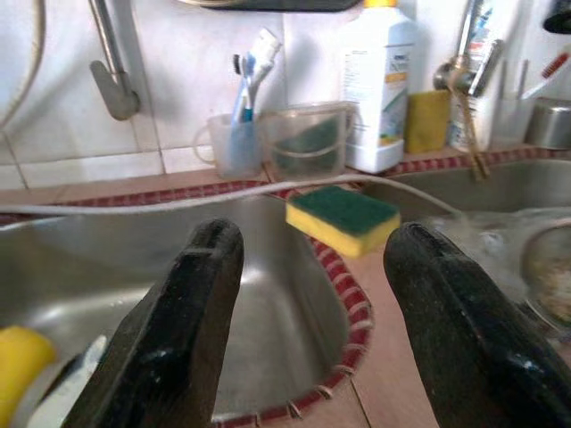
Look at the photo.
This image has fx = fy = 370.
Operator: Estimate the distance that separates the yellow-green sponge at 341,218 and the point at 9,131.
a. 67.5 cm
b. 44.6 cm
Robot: b
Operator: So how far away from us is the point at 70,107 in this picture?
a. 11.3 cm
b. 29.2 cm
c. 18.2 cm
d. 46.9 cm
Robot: d
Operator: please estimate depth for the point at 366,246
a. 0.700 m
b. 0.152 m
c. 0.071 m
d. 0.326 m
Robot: d
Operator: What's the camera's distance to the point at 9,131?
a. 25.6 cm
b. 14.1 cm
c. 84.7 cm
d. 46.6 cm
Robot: d
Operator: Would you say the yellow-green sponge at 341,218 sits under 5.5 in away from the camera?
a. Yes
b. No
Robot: b
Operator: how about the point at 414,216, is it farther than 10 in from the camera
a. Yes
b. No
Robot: a
